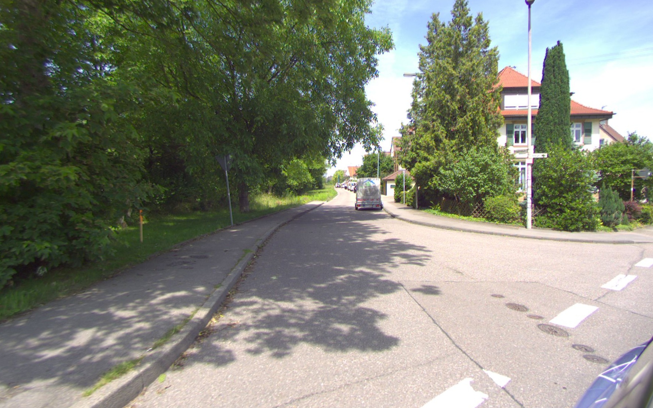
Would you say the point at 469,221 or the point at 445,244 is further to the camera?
the point at 469,221

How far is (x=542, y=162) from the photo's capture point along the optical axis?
1628 centimetres

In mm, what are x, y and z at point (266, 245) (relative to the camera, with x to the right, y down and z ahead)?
(-1619, 1060, 9920)

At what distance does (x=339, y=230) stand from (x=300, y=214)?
25.0 ft

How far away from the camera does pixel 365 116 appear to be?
16541 mm

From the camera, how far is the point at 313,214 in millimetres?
21792

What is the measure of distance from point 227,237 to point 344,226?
18.4 ft

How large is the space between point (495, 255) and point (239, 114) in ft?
38.0

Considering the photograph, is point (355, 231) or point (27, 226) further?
point (355, 231)

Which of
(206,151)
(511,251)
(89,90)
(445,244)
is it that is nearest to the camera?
(89,90)

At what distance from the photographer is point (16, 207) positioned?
14.7 feet

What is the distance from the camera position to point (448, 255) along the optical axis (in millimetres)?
8991

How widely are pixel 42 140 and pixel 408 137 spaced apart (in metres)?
19.2

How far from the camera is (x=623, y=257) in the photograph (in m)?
9.51

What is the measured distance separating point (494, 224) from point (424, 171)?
241 inches

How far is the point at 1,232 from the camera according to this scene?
14.8ft

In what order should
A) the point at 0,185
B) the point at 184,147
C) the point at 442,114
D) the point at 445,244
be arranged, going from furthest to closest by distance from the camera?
the point at 442,114, the point at 184,147, the point at 445,244, the point at 0,185

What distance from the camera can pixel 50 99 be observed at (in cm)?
454

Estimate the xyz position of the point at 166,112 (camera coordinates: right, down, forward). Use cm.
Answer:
(-613, -335, 1385)

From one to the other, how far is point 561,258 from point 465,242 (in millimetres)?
2660

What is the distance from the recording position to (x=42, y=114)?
15.3ft

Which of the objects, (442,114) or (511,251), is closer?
(511,251)

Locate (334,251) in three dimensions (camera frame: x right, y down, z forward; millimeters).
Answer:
(196, 1120, 9085)
